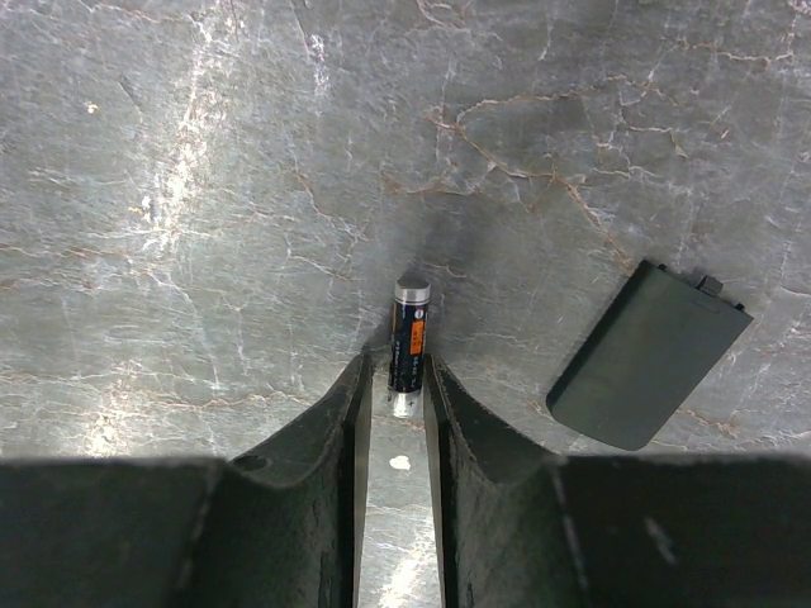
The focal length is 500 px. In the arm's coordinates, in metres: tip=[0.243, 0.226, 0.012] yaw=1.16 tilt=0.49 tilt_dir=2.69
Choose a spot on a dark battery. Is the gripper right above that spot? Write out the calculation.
Dark battery: pixel (408, 332)
Where the gripper would land: (395, 365)
Offset right in the image: about 0.004 m
Offset up in the image: about 0.013 m
Image right, in the arm's axes = (cos(yaw), sin(yaw)) = (cos(1.16), sin(1.16)) = (0.399, 0.917)
Image up, in the arm's axes = (-sin(yaw), cos(yaw)) = (-0.917, 0.399)
Move = offset right * image right + offset up * image up = 0.004 * (0.399, 0.917) + 0.013 * (-0.917, 0.399) = (-0.010, 0.009) m
New position = tip + move = (0.243, 0.226) + (-0.010, 0.009) = (0.233, 0.235) m
Distance to move = sqrt((-0.010)^2 + 0.009^2) = 0.013 m
Lined up (within 0.02 m)? 0.013 < 0.02, so yes
